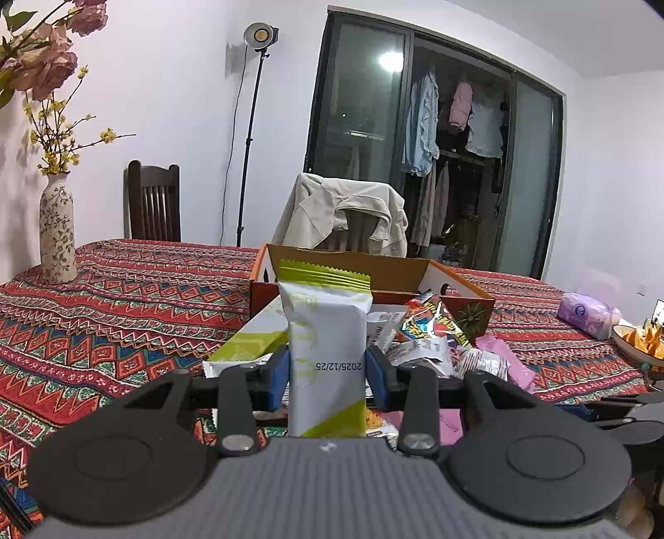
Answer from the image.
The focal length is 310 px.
Prompt: What's the depth to pixel (323, 155)?
Response: about 2.10 metres

Prompt: If you stretched a string from pixel (291, 211) straight to pixel (323, 155), how long would it be?
Response: about 0.96 metres

Prompt: Has pixel (352, 146) got more than 1 metre of space between it and the camera?
Response: yes

Prompt: Would you say pixel (386, 99) or pixel (195, 245) is farther from the camera?
Response: pixel (386, 99)

Prompt: Estimate the distance from the camera to pixel (89, 293).
Response: about 0.37 metres

Prompt: Tell me the distance from the viewpoint to pixel (291, 211).
Response: about 1.34 metres

Prompt: At what distance from the camera does pixel (436, 399) appear?
Response: about 0.08 metres

Prompt: How distant is pixel (352, 146) from pixel (386, 99)?
Response: about 0.46 metres

